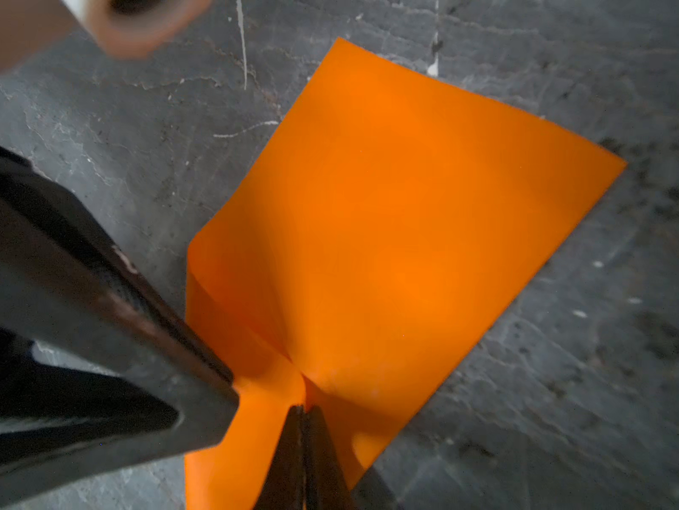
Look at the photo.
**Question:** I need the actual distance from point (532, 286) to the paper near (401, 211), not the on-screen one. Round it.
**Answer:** 4 centimetres

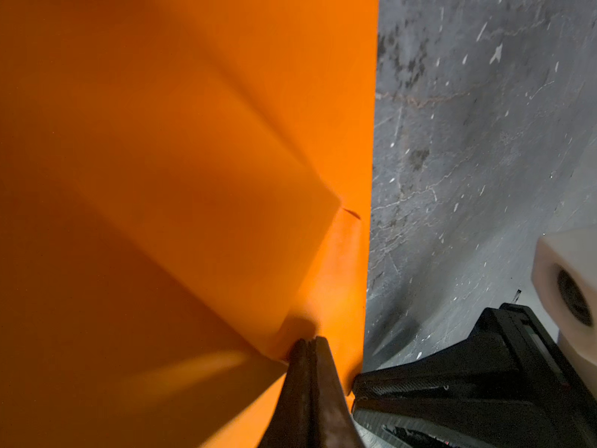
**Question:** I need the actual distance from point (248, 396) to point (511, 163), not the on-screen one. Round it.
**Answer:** 22 centimetres

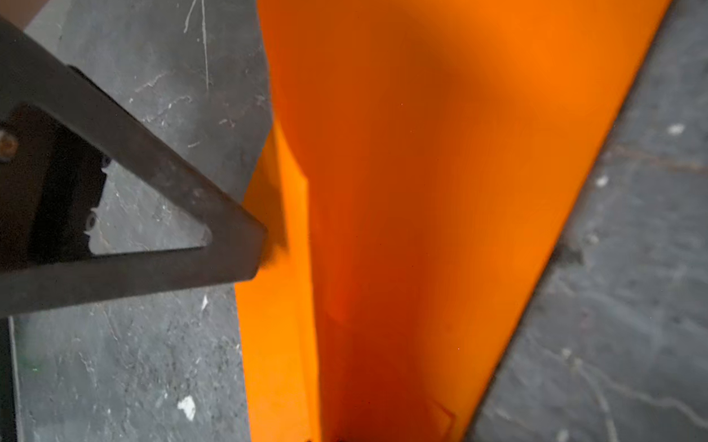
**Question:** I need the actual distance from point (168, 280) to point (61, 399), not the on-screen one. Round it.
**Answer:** 22 centimetres

